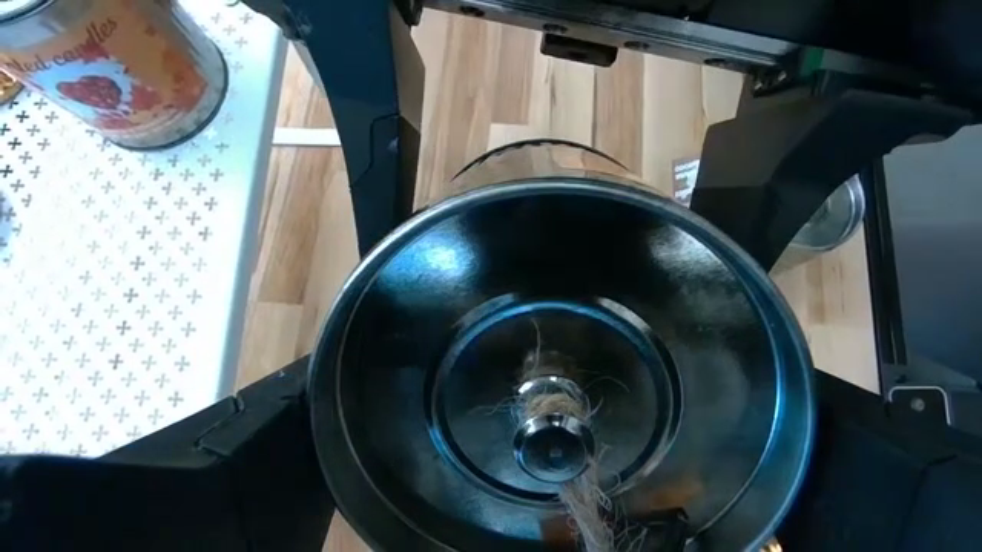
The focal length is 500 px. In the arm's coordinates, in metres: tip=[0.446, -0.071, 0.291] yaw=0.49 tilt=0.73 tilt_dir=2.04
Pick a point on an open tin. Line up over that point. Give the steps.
Open tin: pixel (560, 382)
Where the gripper would land: (540, 366)
Error right in the picture ≈ -0.001 m
Error up in the picture ≈ -0.010 m
Picture right, in the arm's axes = (cos(yaw), sin(yaw)) = (cos(0.49), sin(0.49)) = (0.882, 0.471)
Picture up, in the arm's axes = (-sin(yaw), cos(yaw)) = (-0.471, 0.882)
Move = error right · picture right + error up · picture up = -0.001 · (0.882, 0.471) + (-0.010) · (-0.471, 0.882) = (0.004, -0.009) m
Goal = tip + move = (0.446, -0.071) + (0.004, -0.009) = (0.450, -0.080) m
Distance to move = √(0.004² + (-0.009)²) = 0.010 m
Lined up before the move (within 0.02 m)? 0.010 < 0.02, so yes
